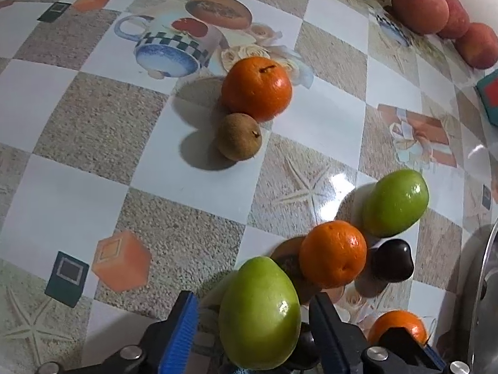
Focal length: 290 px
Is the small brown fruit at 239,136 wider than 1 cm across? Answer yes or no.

yes

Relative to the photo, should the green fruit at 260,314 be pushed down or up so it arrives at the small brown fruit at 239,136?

up

